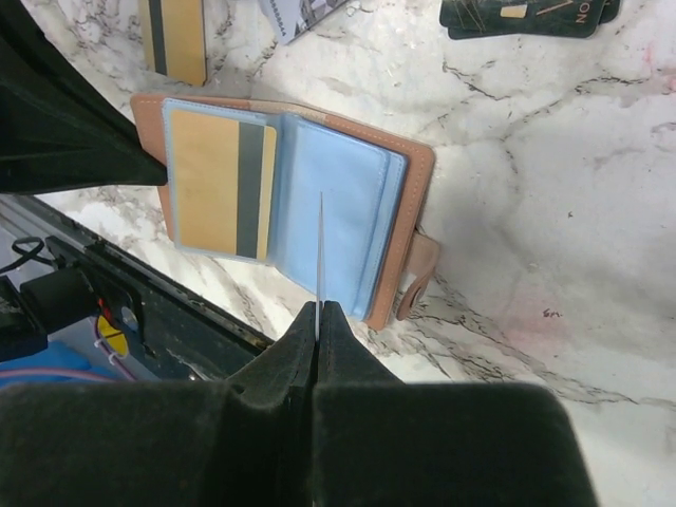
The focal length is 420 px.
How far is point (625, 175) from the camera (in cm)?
14.2
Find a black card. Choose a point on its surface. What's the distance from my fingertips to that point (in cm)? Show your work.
Where the fingertips would meet: at (323, 310), depth ≈ 14.9 cm
Black card: at (468, 18), depth ≈ 15.1 cm
Ahead = object depth - fingertip depth = 15.1 - 14.9 = 0.2 cm
Right of the fingertips ≈ 5.3 cm
Down from the fingertips ≈ -10.7 cm
Straight-line distance = √(ahead² + right² + down²) = √(0.2² + 5.3² + (-10.7)²) = 11.9 cm
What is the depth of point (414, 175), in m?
0.187
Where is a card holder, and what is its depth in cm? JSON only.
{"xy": [357, 174], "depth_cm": 19.7}
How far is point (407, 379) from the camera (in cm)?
24.1
